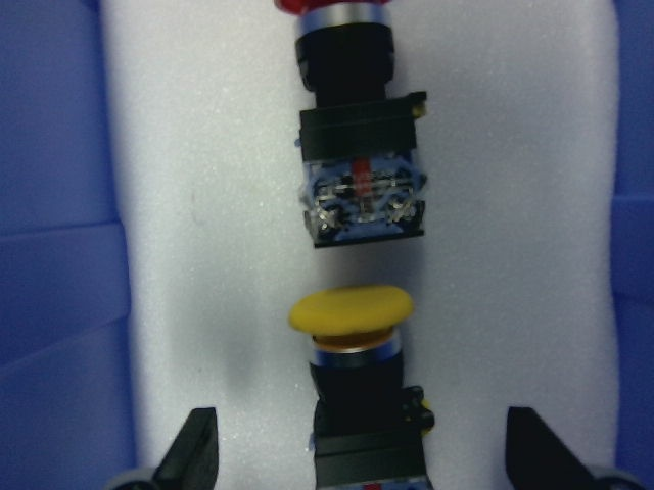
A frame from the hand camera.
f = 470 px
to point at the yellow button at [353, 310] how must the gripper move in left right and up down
0.005 m to the left / 0.040 m up
